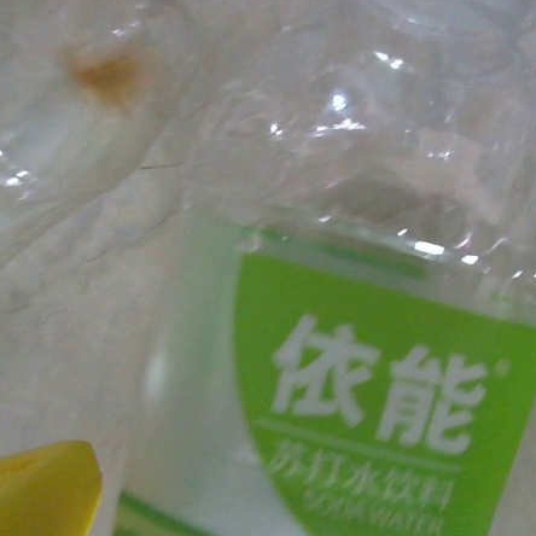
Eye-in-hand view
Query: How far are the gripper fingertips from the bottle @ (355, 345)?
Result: 4.5 cm
